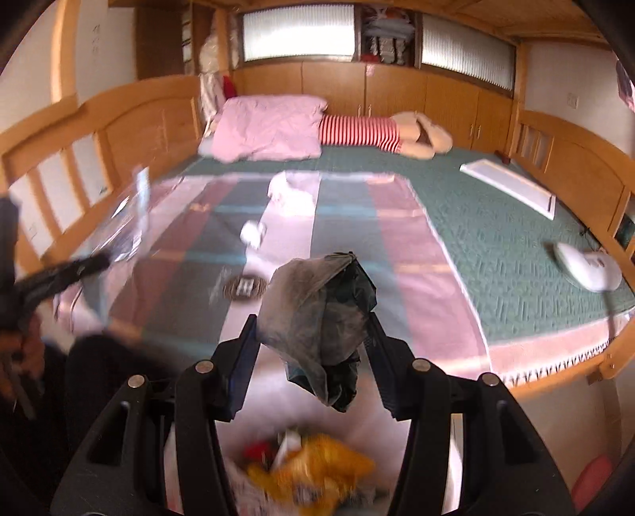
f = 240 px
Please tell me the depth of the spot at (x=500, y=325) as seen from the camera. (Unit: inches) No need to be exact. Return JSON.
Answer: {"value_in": 13}
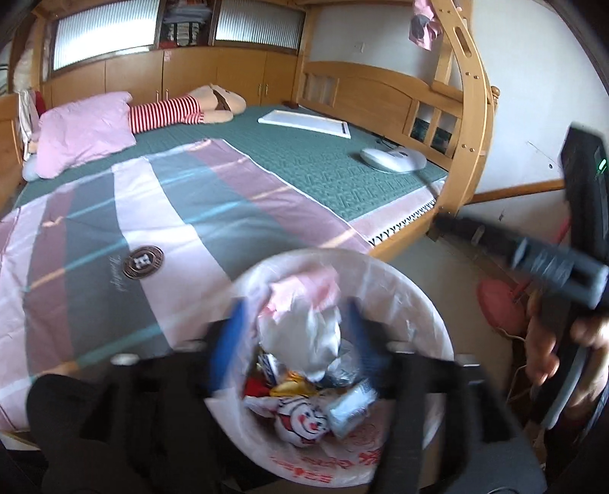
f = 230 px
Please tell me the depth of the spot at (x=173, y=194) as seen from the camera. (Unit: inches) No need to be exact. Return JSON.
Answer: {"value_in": 20}
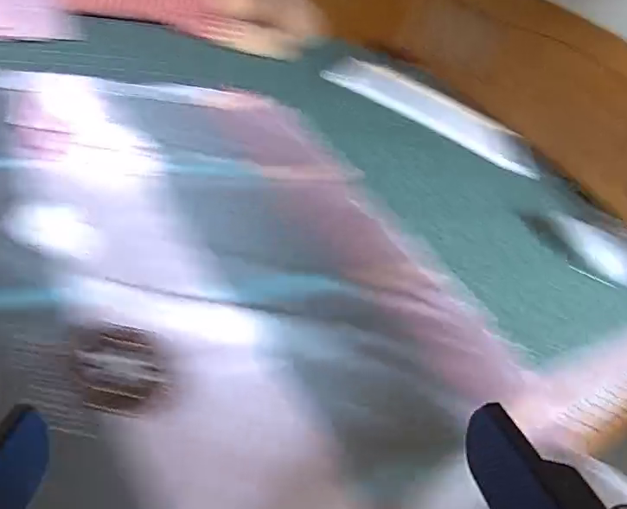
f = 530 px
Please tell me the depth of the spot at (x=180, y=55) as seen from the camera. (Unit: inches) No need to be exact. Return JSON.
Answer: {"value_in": 38}
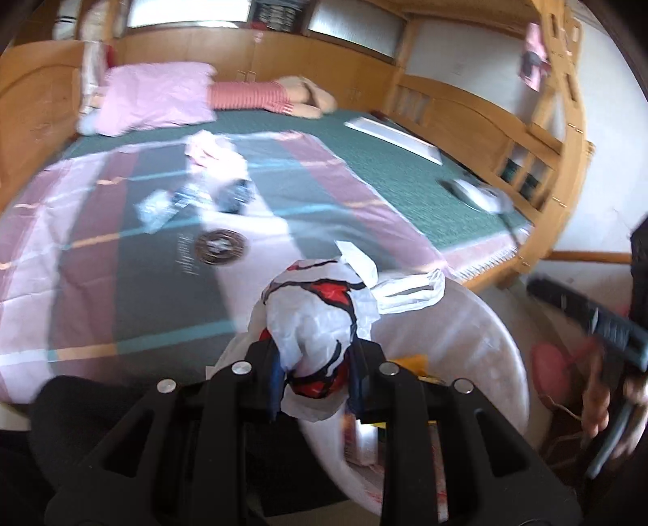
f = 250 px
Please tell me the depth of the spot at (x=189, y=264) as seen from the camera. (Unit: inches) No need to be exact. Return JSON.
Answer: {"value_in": 13}
